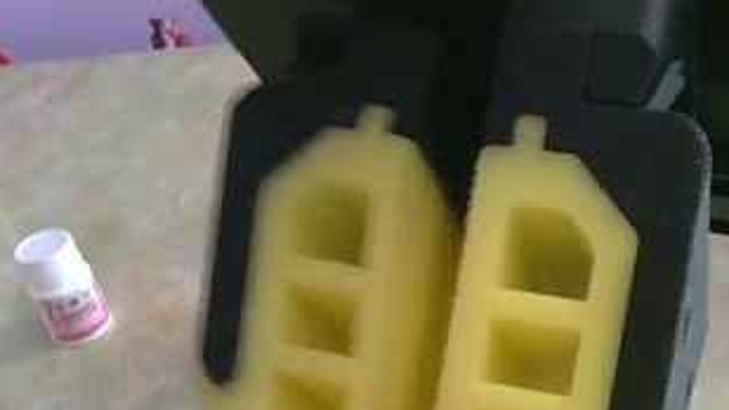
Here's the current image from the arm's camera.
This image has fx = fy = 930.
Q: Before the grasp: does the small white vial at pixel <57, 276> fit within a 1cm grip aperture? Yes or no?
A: No
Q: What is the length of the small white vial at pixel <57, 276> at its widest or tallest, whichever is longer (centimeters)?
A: About 5.7cm
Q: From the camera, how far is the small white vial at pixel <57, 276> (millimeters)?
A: About 416mm
